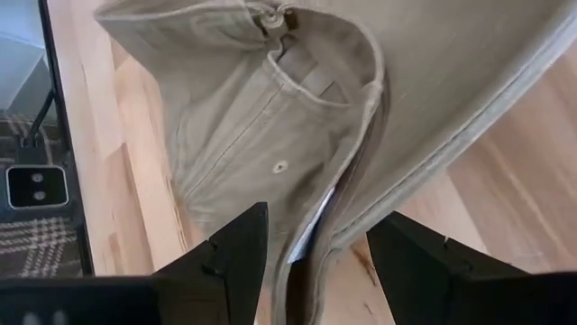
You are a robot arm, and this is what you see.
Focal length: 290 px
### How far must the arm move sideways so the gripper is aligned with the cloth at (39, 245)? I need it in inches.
It comes to 10.1 in to the left.

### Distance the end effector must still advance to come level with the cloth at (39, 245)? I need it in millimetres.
Around 137 mm forward.

